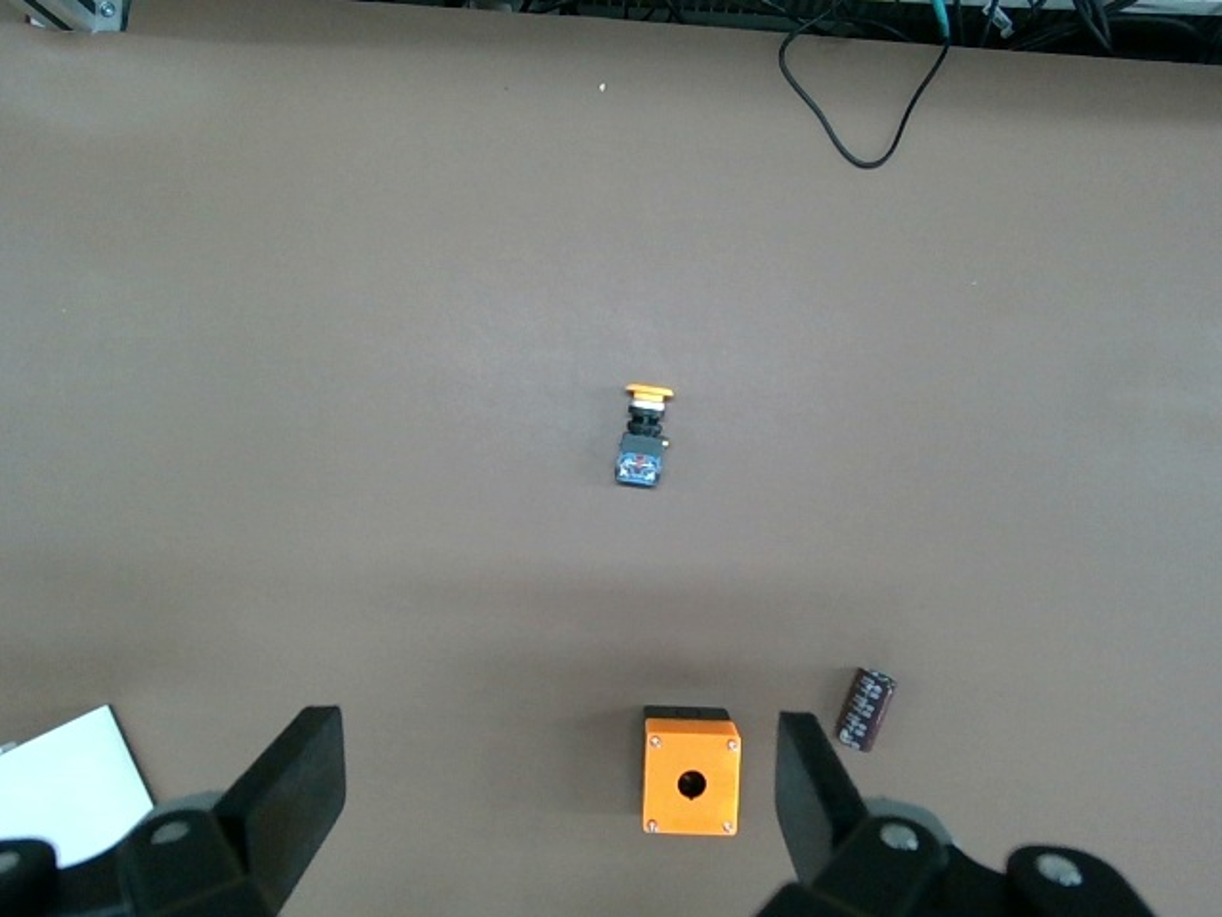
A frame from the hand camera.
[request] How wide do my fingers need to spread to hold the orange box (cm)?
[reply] 7.3cm
